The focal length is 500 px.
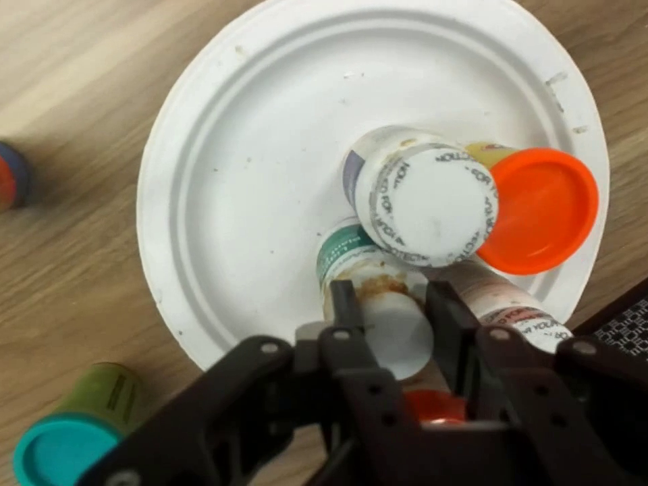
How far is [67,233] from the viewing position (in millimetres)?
236

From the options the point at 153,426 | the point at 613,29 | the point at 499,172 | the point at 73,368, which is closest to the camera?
the point at 153,426

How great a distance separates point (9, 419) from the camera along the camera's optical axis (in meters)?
0.27

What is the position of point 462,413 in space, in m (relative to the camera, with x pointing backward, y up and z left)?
(-0.166, -0.057, -0.046)

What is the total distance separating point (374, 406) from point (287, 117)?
0.533 feet

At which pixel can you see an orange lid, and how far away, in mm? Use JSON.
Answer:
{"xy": [536, 213], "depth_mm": 194}

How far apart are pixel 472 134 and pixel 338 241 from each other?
0.09 metres

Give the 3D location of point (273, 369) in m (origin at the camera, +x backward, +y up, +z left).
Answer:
(-0.111, -0.029, 0.011)

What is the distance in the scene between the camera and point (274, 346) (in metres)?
0.12

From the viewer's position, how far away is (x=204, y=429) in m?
0.09

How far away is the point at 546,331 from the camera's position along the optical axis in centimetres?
17.3

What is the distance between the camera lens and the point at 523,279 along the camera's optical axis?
0.25 meters

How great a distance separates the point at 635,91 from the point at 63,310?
301mm

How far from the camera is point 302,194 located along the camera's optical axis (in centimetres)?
24.1

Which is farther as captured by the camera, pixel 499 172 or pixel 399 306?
pixel 499 172

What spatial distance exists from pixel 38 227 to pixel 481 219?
0.662 feet

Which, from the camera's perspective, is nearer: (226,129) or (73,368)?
(226,129)

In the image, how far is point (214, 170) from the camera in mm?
231
